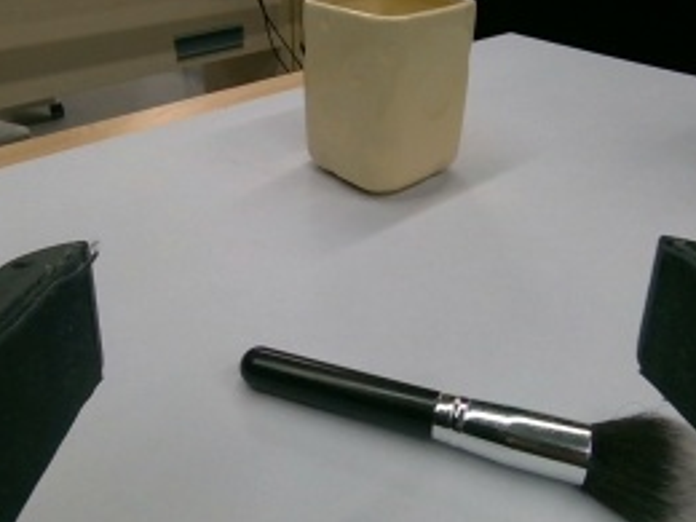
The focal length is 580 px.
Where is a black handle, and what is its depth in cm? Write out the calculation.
Position in the image: (376, 400)
Edges: (243, 367), (432, 415)
Apparent span = sqrt((432 - 243)^2 + (415 - 367)^2) = 195 px
True span ≈ 7.5 cm
Distance = focal length * true span / apparent span = 580 * 7.5 / 195 = 22.3 cm
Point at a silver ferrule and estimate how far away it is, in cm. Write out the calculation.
Position in the image: (539, 443)
Edges: (505, 463), (518, 411)
Apparent span = sqrt((518 - 505)^2 + (463 - 411)^2) = 54 px
True span ≈ 1.8 cm
Distance = focal length * true span / apparent span = 580 * 1.8 / 54 = 19.3 cm
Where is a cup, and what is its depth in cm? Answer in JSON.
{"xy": [389, 33], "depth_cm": 30.7}
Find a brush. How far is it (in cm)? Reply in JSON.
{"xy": [635, 461], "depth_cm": 18.4}
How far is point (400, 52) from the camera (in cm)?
31.2
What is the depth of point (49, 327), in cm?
7.7
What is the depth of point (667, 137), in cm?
44.0
